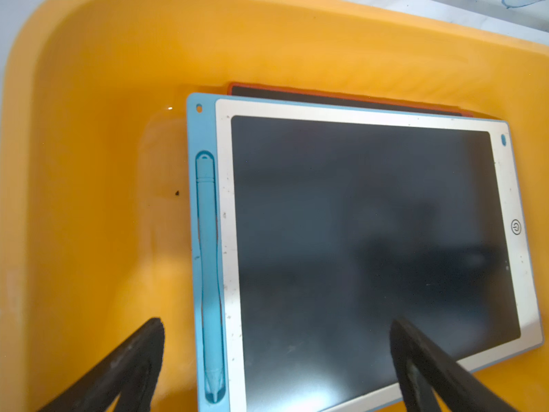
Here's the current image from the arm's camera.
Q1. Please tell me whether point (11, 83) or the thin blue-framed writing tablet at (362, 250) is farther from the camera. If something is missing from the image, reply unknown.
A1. thin blue-framed writing tablet at (362, 250)

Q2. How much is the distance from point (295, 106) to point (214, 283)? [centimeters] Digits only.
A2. 11.0

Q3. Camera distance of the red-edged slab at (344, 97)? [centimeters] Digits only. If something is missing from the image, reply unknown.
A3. 17.3

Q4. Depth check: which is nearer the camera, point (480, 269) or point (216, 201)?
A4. point (216, 201)

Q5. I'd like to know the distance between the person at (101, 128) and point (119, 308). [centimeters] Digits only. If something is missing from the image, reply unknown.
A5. unknown

